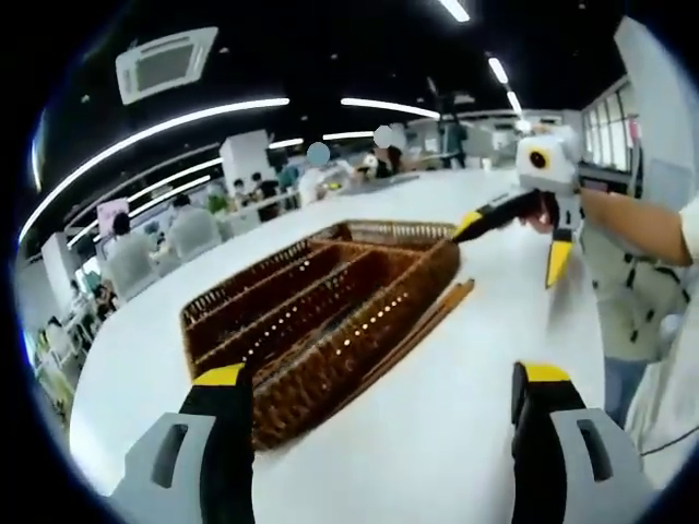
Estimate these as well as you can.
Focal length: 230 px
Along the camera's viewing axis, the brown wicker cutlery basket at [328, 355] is 6.0 in out.
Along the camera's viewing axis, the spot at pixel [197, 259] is 29.1 in out.
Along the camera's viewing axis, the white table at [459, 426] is 4.7 in out.
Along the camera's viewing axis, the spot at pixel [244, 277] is 13.0 in out.
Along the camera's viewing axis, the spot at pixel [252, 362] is 7.4 in out.
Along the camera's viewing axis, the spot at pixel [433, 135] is 162.8 in out.
